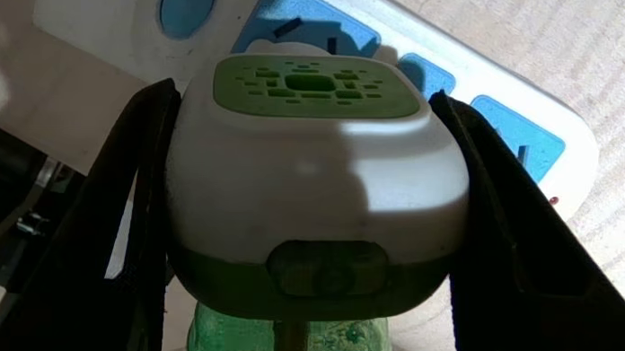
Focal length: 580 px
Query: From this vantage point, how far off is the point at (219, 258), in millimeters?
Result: Approx. 83 millimeters
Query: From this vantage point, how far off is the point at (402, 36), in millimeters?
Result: Approx. 181 millimeters
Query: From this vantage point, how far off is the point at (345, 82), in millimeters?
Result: Approx. 98 millimeters
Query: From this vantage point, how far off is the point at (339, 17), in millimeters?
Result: Approx. 174 millimeters
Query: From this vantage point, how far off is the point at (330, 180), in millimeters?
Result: Approx. 82 millimeters
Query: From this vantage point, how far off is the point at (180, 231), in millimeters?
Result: Approx. 85 millimeters
